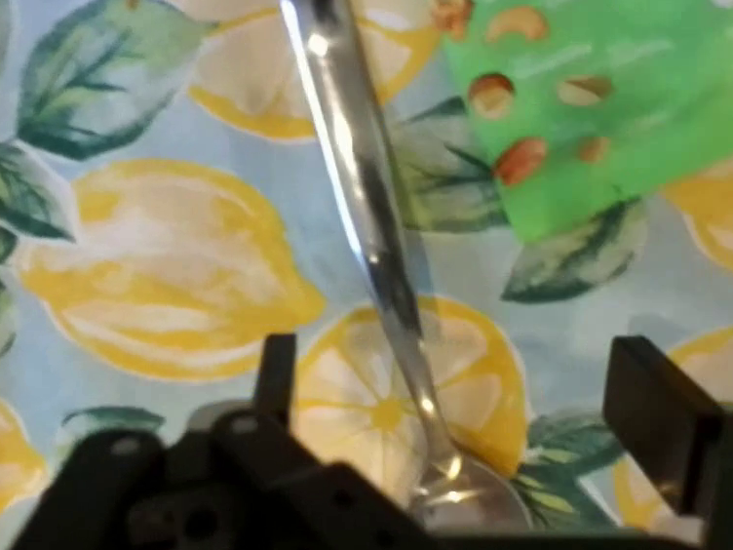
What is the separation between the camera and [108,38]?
0.182m

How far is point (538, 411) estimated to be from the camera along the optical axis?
0.206 metres

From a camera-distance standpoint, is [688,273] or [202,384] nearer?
[688,273]

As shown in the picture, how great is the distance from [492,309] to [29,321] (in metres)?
0.136

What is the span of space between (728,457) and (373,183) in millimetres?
108

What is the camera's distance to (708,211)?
0.186m

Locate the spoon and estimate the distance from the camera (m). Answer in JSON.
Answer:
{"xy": [353, 148], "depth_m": 0.186}

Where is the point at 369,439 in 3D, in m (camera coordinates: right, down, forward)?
(0.001, 0.049, 0.213)

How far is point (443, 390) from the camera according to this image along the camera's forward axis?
206 millimetres

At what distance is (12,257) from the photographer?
0.668 ft

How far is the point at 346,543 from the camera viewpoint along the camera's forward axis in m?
0.085

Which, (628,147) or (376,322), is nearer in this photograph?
(628,147)

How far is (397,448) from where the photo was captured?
21.3cm

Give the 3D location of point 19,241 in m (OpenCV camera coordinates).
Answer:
(-0.101, -0.010, 0.202)

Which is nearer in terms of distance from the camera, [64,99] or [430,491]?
[64,99]

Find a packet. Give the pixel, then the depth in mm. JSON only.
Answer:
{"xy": [605, 80], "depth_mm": 167}

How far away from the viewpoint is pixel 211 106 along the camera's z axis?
0.185m

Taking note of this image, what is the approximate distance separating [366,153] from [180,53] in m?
0.054
